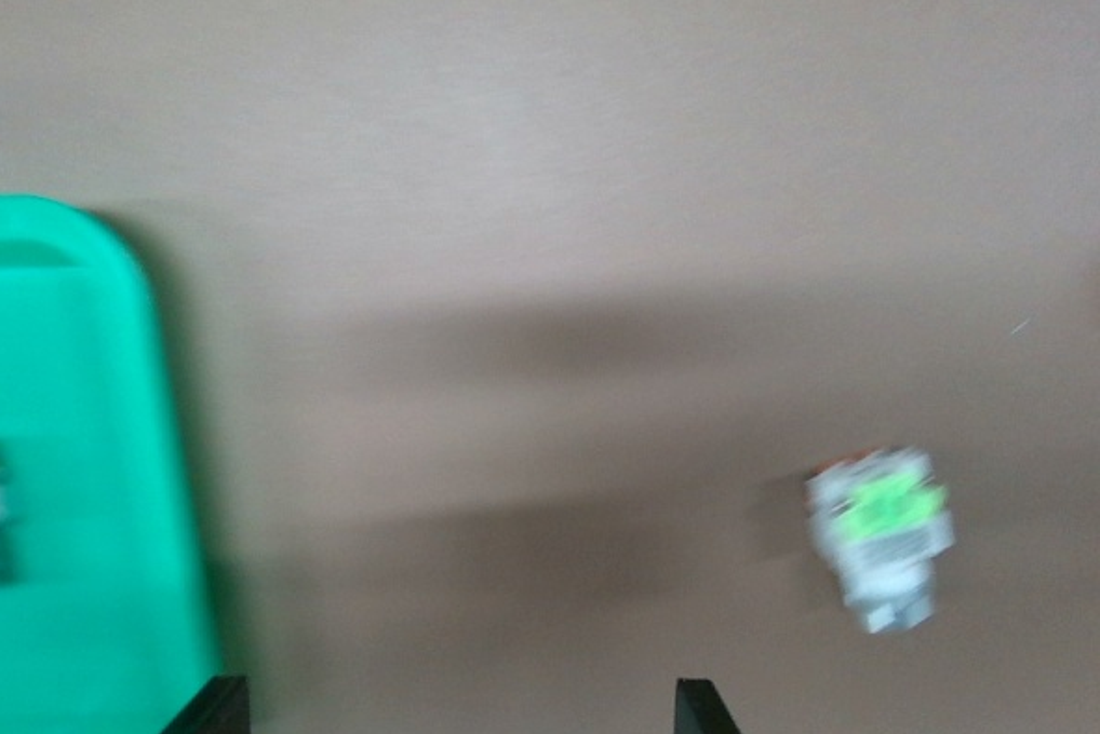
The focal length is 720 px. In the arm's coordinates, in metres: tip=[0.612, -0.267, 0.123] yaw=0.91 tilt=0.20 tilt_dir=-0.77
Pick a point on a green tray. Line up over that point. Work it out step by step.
Green tray: at (47, 679)
Going straight down, the gripper lands at: (491, 481)
Error right in the picture ≈ -0.201 m
Error up in the picture ≈ -0.092 m
Picture right, in the arm's axes = (cos(yaw), sin(yaw)) = (cos(0.91), sin(0.91)) = (0.614, 0.790)
Picture up, in the arm's axes = (-sin(yaw), cos(yaw)) = (-0.790, 0.614)
Move = error right × picture right + error up × picture up = -0.201 × (0.614, 0.790) + (-0.092) × (-0.790, 0.614) = (-0.051, -0.215) m
Goal = tip + move = (0.612, -0.267) + (-0.051, -0.215) = (0.561, -0.482) m
Length of the move = √((-0.051)² + (-0.215)²) = 0.221 m
Already lined up (within 0.02 m)? 0.221 ≥ 0.02, so no
